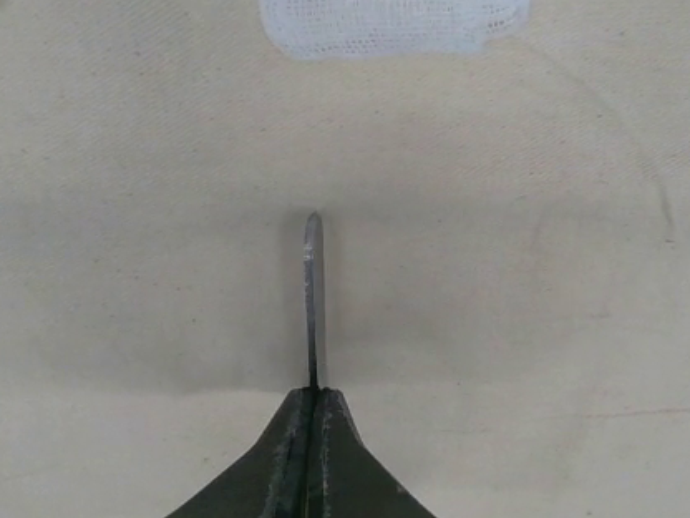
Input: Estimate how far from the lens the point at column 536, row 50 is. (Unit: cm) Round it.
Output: 12 centimeters
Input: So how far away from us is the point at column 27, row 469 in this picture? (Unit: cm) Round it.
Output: 16 centimeters
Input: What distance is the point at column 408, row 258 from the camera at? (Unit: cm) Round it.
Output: 14 centimeters
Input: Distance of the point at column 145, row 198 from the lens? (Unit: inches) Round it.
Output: 5 inches
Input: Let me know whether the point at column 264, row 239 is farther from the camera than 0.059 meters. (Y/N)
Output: Y
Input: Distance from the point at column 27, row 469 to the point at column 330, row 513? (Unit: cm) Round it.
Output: 12 centimeters
